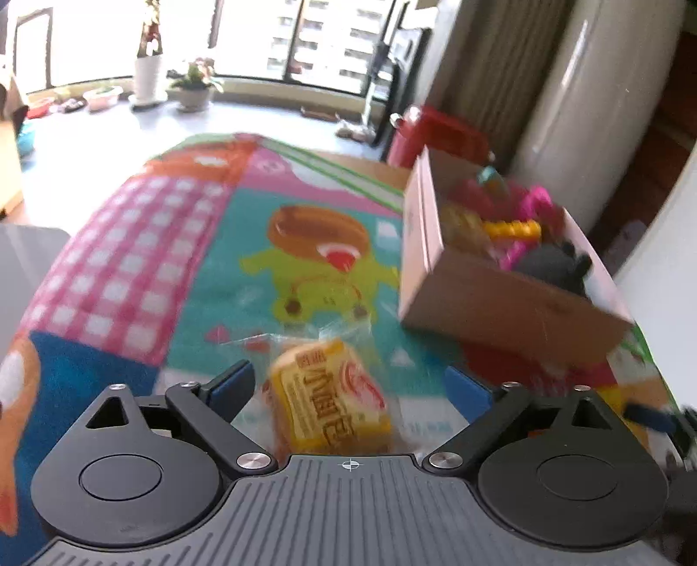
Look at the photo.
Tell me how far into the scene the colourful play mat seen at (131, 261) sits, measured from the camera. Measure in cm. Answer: 19
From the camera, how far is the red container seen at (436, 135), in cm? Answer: 72
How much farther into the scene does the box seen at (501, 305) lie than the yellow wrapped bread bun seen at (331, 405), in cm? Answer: 6
